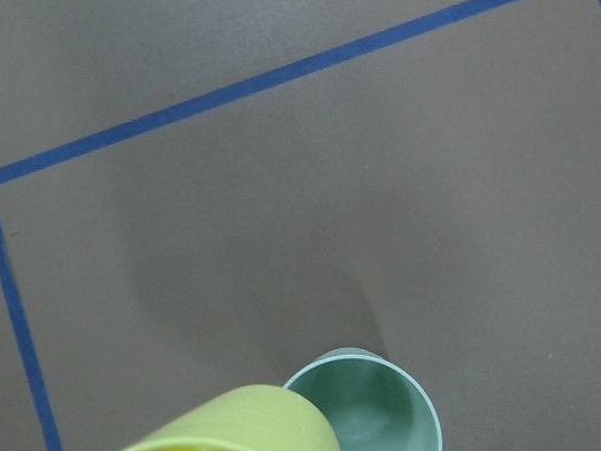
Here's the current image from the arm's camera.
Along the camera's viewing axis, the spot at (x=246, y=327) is 32.4 cm out.
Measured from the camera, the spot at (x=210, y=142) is 33.3 cm away.
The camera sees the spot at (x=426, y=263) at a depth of 32.0 cm.
